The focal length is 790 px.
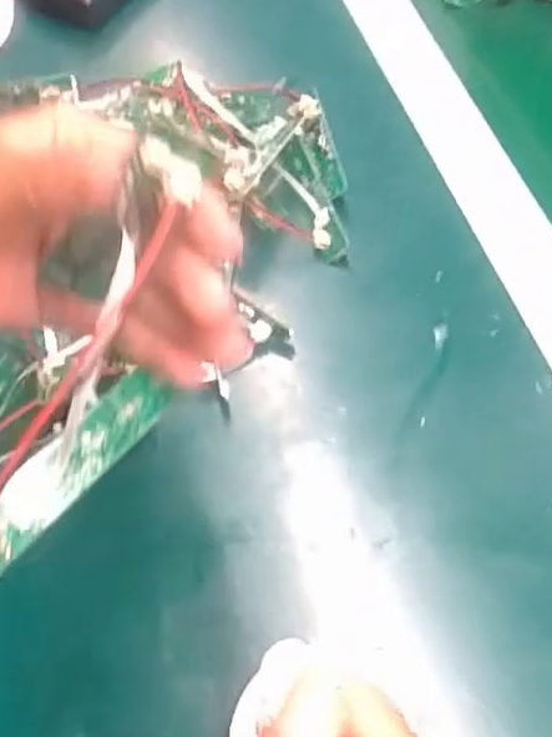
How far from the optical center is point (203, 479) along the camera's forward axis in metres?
0.371

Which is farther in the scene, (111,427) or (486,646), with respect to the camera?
(486,646)

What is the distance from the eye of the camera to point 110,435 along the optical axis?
0.255 m

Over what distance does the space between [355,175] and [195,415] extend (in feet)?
0.541

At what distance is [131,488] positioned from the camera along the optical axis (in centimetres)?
37.0

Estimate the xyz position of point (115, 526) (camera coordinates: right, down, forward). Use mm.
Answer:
(-73, 71, 364)

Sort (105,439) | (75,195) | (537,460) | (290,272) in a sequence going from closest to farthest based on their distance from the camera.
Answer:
(75,195) → (105,439) → (537,460) → (290,272)

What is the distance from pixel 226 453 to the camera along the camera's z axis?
37.7 centimetres

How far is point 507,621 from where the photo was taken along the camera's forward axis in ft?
1.106

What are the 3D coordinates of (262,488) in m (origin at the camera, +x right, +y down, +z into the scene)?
(-0.006, 0.055, 0.369)

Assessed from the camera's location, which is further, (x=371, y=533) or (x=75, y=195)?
(x=371, y=533)

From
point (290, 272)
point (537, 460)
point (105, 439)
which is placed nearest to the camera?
point (105, 439)

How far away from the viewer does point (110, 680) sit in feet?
1.101

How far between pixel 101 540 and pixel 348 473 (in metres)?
0.116

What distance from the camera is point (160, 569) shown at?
356 millimetres

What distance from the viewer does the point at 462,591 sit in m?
0.345

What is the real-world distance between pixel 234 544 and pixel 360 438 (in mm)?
77

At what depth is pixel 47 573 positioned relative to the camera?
35.8 centimetres

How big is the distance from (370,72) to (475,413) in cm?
23.1

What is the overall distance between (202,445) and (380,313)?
11.4 cm

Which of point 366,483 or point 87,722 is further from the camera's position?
point 366,483

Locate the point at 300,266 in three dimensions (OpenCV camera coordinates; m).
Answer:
(0.014, -0.056, 0.423)

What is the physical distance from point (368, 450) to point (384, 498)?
2.4cm
